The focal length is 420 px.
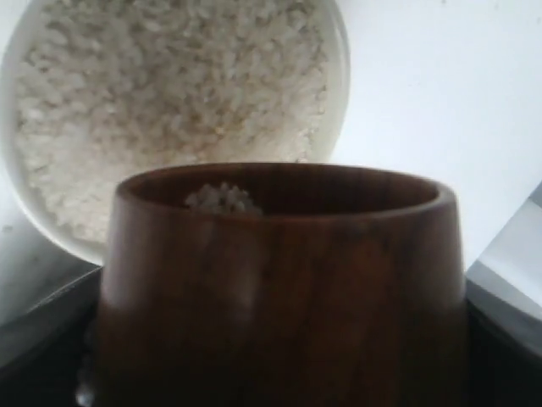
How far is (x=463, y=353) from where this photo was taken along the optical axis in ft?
0.274

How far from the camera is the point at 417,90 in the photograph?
0.899 feet

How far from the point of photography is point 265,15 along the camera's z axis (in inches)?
5.46

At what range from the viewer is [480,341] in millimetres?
83

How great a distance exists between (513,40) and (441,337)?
0.295 m

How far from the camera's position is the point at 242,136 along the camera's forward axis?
0.465 feet

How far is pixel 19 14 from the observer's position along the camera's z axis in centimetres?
10.9

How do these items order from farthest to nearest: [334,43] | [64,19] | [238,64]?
[334,43], [238,64], [64,19]

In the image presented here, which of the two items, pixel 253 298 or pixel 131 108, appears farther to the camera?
pixel 131 108

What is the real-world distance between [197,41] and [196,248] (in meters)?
0.080

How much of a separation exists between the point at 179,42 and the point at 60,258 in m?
0.135

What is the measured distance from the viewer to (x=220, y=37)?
0.426ft

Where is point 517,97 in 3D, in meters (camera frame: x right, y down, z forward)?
(0.198, -0.072, 0.338)

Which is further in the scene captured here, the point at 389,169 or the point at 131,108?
the point at 389,169

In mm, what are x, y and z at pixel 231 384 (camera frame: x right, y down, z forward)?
(-6, 31, 65)

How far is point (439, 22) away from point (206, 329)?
0.822 ft

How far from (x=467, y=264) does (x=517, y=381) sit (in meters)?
0.417

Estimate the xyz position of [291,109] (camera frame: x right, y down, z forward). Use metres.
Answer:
(0.008, -0.029, 0.157)

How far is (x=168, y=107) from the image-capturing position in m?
0.128

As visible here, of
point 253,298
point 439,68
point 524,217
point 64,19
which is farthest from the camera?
point 524,217

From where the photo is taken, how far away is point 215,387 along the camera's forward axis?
6.5 centimetres

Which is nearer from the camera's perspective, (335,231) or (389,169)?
(335,231)
